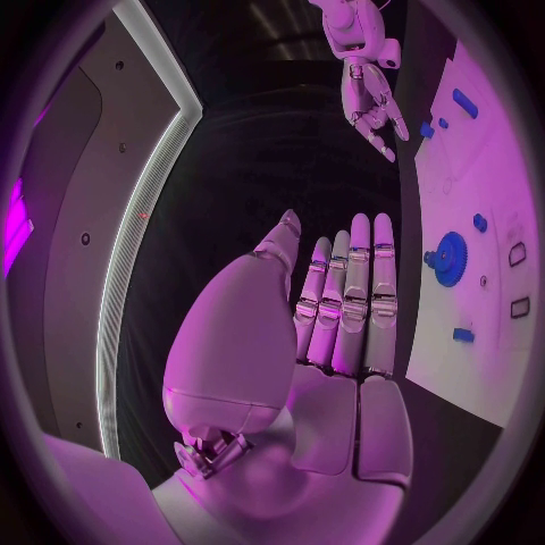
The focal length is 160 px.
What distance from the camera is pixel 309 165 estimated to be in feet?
1.950

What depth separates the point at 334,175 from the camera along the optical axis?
0.551m

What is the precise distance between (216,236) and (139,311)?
0.605 meters

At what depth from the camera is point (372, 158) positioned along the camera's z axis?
1.679ft

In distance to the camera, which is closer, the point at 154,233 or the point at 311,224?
the point at 311,224

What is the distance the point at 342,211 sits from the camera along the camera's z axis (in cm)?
51.5

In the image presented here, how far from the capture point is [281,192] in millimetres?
606

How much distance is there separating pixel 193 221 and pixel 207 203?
0.335ft

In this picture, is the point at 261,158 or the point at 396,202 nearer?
the point at 396,202

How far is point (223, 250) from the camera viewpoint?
625 mm

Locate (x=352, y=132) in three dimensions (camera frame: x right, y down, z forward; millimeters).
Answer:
(370, -533, 564)

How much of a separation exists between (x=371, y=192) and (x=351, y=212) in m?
0.118

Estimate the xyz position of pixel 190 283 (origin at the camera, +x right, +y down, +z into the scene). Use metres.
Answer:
(-0.377, 0.038, 0.632)

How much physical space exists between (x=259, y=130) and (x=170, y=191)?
0.653 metres

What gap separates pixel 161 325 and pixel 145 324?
0.480 ft

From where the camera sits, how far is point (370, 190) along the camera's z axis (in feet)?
1.625

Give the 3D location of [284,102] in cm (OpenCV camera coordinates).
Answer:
(6.1, -83.1, 72.7)

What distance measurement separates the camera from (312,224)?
0.540m

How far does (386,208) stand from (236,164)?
0.720 m

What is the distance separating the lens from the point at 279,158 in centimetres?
64.6

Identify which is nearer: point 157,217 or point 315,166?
point 315,166
